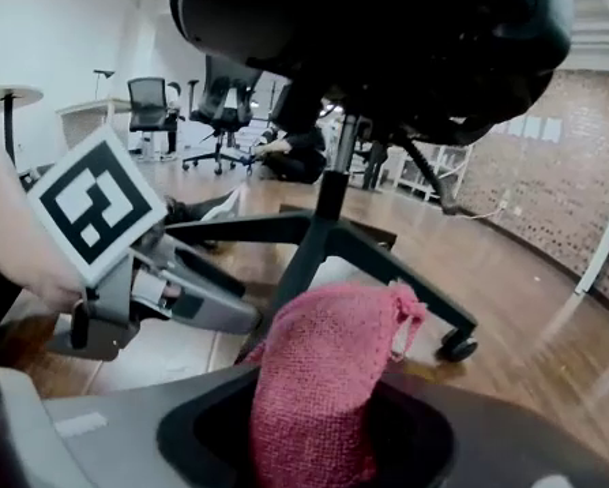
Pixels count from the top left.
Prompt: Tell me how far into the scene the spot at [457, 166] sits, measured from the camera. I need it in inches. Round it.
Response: About 111 inches

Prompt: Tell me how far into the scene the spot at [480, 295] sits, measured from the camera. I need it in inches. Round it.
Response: About 23 inches

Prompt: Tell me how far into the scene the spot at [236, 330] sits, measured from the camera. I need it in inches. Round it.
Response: About 7 inches

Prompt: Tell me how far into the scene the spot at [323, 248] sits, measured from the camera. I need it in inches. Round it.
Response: About 13 inches

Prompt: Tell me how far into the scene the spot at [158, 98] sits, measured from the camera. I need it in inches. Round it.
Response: About 72 inches

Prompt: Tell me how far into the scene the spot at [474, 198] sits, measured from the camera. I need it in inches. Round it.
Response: About 101 inches

